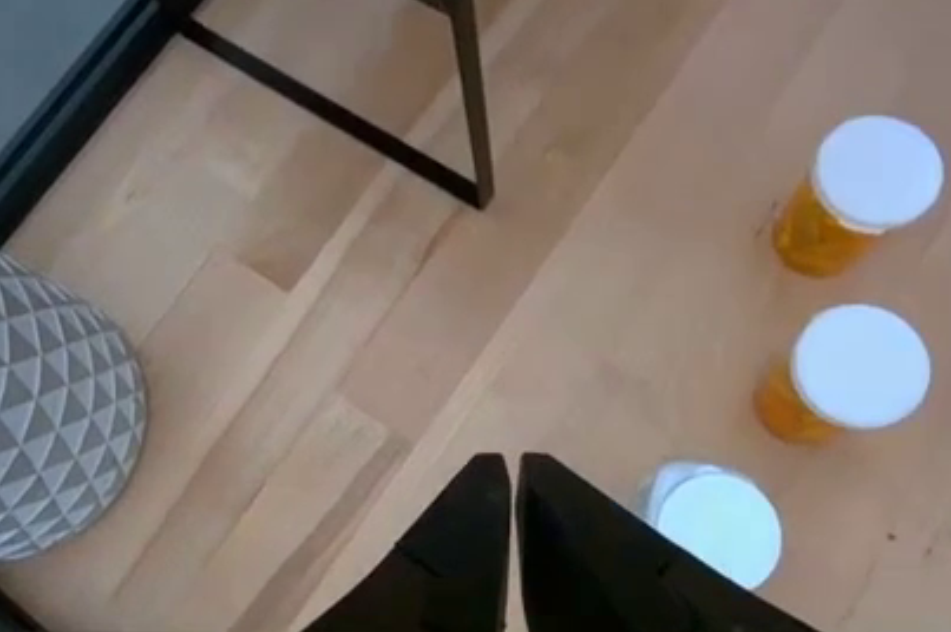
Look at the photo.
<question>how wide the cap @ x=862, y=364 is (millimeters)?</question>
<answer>46</answer>
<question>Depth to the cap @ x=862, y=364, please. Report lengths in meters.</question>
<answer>0.266</answer>
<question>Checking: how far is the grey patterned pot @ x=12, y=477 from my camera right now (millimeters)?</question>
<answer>271</answer>
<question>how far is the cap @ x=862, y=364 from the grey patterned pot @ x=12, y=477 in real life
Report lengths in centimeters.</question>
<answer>30.4</answer>
